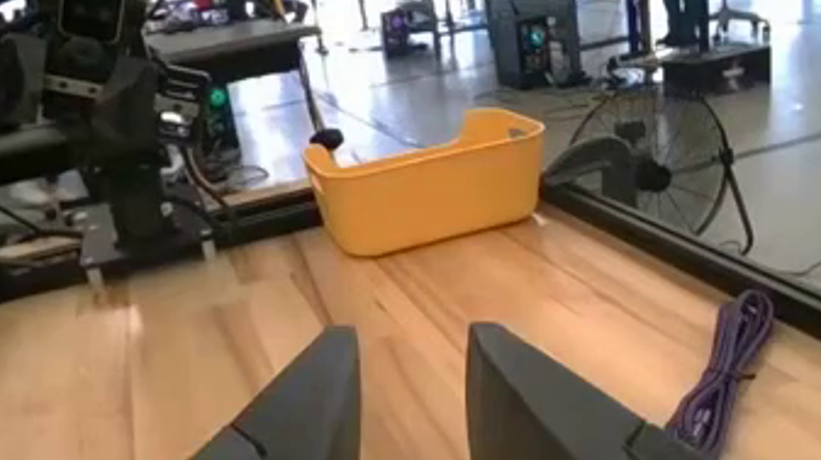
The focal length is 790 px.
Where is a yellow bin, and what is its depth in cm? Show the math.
Position in the image: (410, 200)
Edges: (319, 207), (540, 156)
Apparent size = sqrt((540 - 319)^2 + (207 - 156)^2) = 227 px
Real size: about 19.2 cm
Distance from the camera = focal length * real size / apparent size = 790 * 19.2 / 227 = 66.8 cm
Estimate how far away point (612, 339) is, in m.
0.478
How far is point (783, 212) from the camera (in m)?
2.672
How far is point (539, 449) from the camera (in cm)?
7.8
